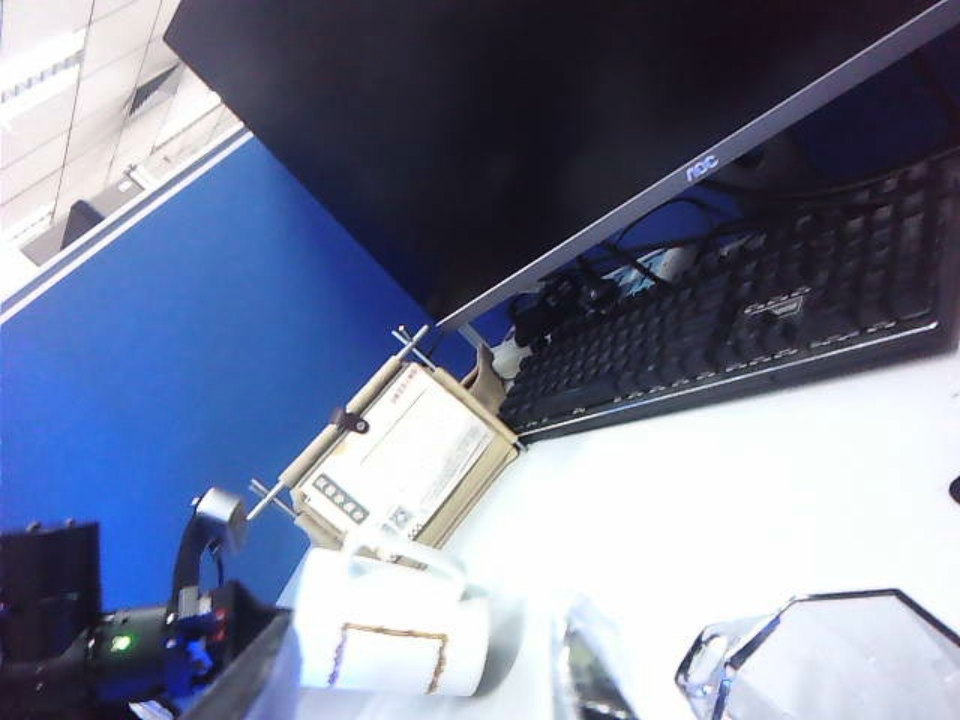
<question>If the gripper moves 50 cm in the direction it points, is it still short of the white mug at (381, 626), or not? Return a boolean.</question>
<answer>false</answer>
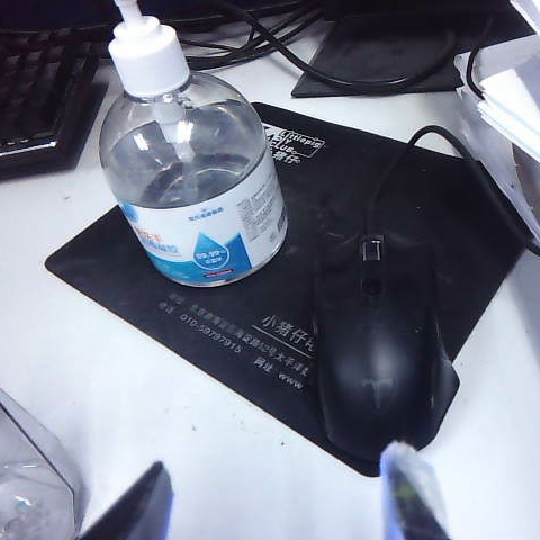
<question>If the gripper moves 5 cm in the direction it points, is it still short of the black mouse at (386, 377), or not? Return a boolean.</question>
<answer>true</answer>
